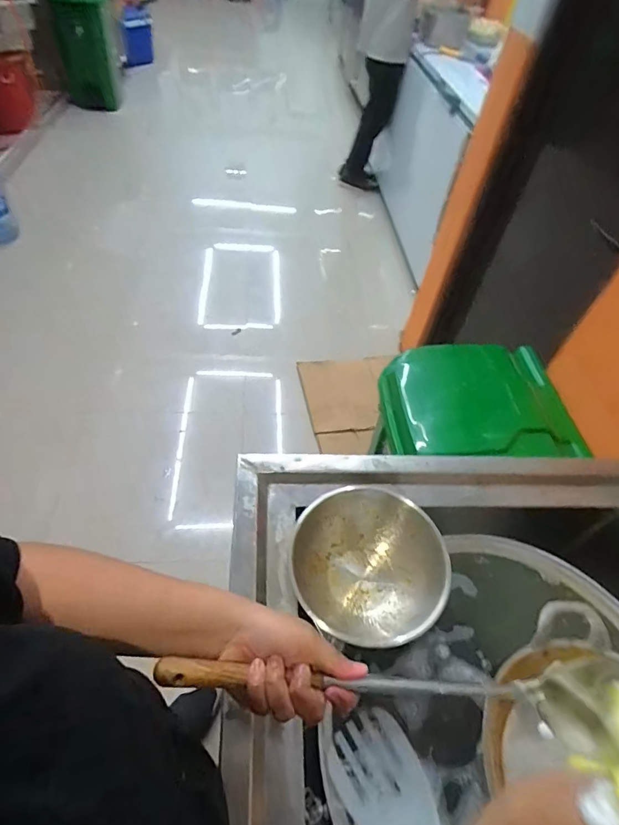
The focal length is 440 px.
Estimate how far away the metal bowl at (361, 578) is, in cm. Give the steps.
Opposite edges: (369, 486), (369, 648)
Real size ~ 21.1 cm
Size in the image = 648 - 486 = 162 px
Depth = focal length * real size / size in the image = 440 * 21.1 / 162 = 57.3 cm
